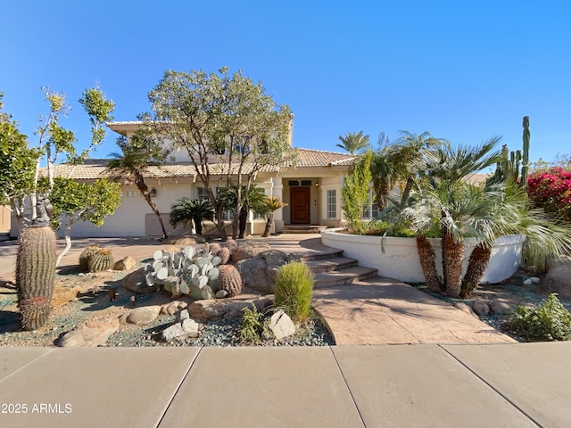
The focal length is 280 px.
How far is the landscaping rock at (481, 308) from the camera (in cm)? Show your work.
Edges: (472, 308), (489, 308)
Actual size ≈ 33.4 cm
Size in the image = 489 − 472 = 17 px
Depth = focal length × actual size / size in the image = 280 × 33.4 / 17 = 550.1 cm
